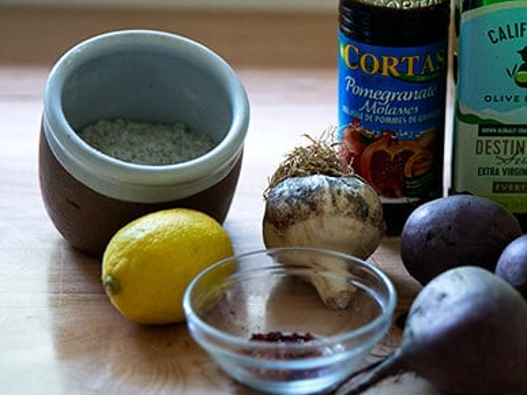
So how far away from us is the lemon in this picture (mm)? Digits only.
881

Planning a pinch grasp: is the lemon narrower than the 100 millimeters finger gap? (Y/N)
Y

